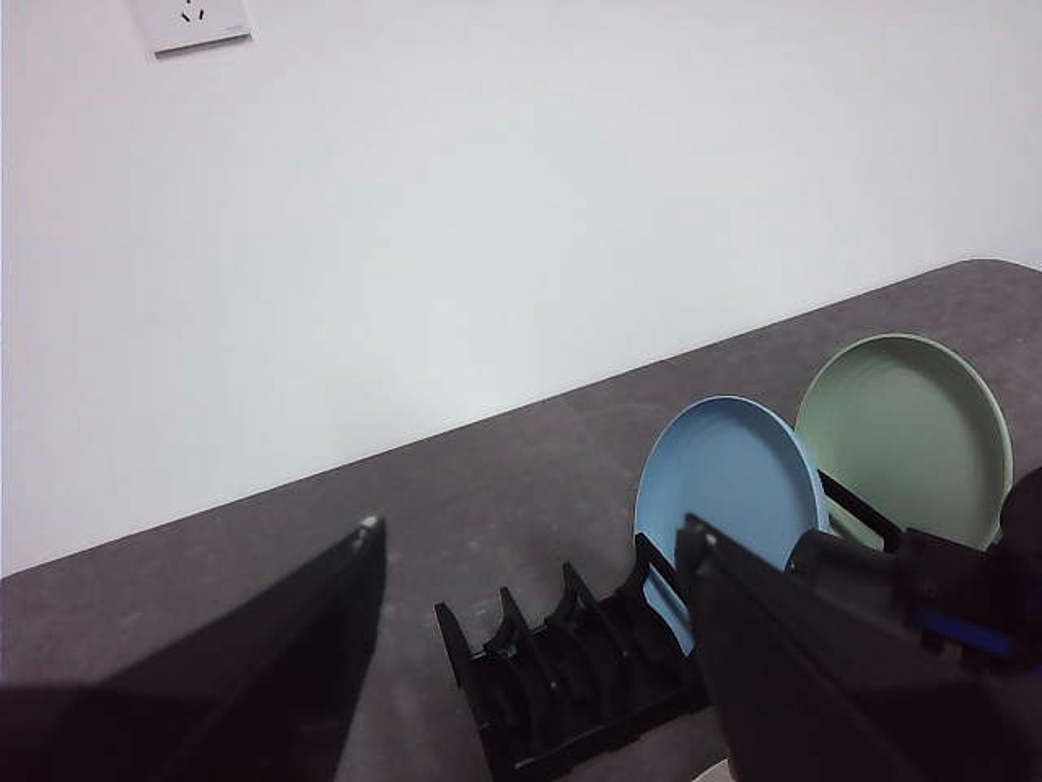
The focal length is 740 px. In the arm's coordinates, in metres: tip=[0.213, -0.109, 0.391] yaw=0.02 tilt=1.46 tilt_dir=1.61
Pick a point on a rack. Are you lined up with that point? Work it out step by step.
Rack: pixel (554, 686)
Spot straight below the gripper: below the image
Gap right in the image ≈ -0.033 m
Gap up in the image ≈ 0.267 m
Image right, in the arm's axes = (cos(yaw), sin(yaw)) = (cos(0.02), sin(0.02)) = (1.000, 0.020)
Image up, in the arm's axes = (-sin(yaw), cos(yaw)) = (-0.020, 1.000)
Move = gap right · image right + gap up · image up = -0.033 · (1.000, 0.020) + 0.267 · (-0.020, 1.000) = (-0.038, 0.266) m
New position = tip + move = (0.213, -0.109) + (-0.038, 0.266) = (0.175, 0.157) m
Length of the move = √((-0.038)² + 0.266²) = 0.269 m
Lined up (within 0.02 m)? 0.269 ≥ 0.02, so no
